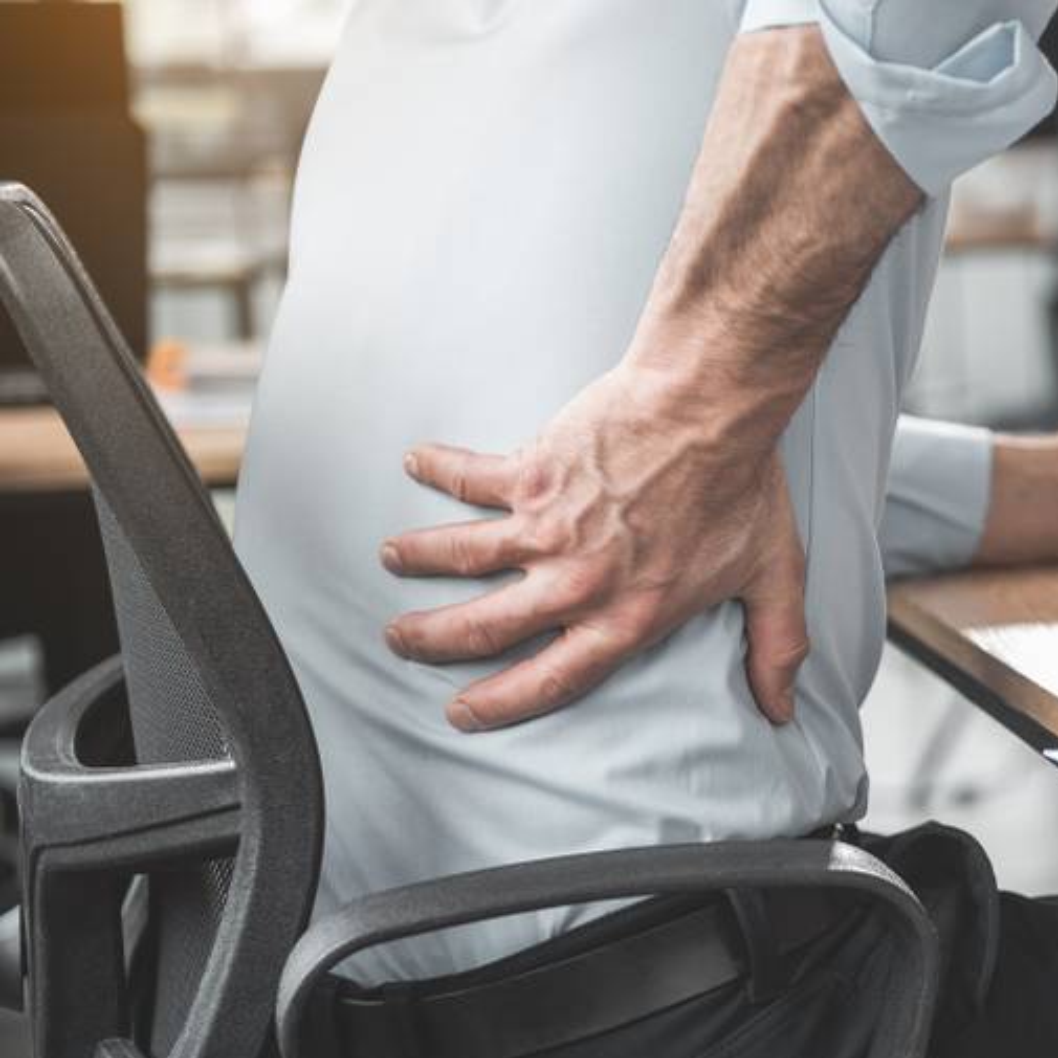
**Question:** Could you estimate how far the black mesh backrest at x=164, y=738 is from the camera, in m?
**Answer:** Around 1.72 meters.

